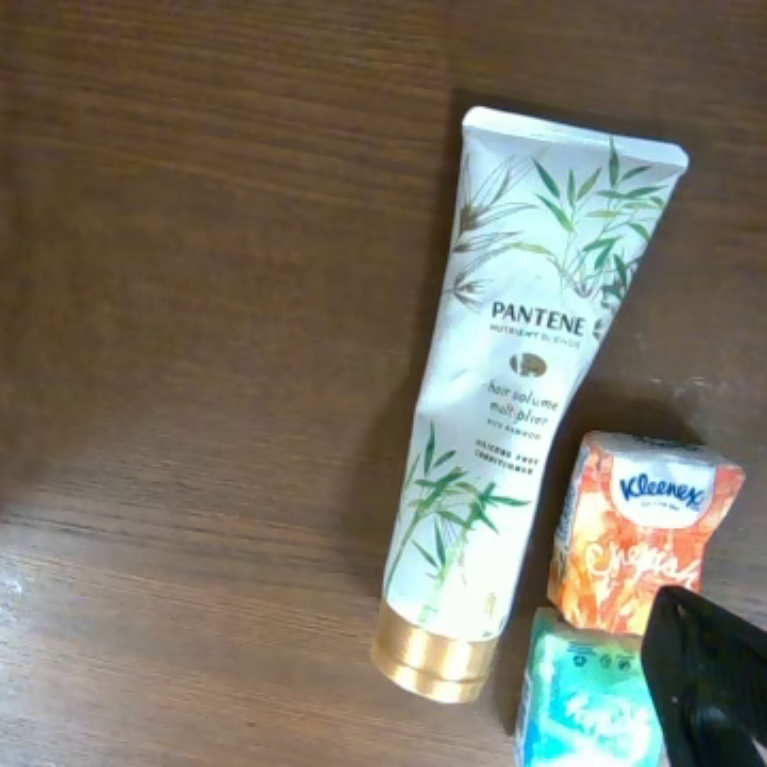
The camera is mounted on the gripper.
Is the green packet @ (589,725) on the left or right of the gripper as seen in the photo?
For the green packet @ (589,725), it's right.
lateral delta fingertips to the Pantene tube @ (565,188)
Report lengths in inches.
3.4 in right.
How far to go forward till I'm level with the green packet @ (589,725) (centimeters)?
About 11.6 cm along the axis.
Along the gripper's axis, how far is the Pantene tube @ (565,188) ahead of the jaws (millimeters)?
Roughly 169 mm ahead of the tips.
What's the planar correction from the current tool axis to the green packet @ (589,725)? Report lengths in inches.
Move the gripper 4.4 in right and 6.7 in down.
